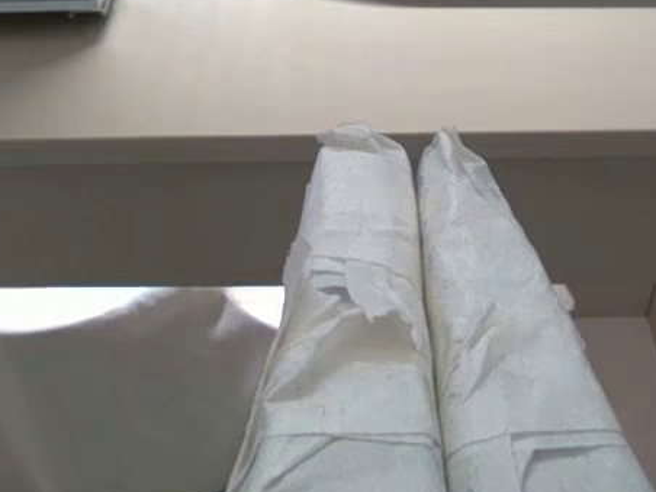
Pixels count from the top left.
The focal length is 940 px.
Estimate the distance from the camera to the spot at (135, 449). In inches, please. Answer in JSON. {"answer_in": 29.5}
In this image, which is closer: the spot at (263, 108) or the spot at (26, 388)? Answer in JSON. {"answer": "spot at (263, 108)"}
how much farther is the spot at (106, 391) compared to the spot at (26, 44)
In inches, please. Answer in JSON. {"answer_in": 9.1}
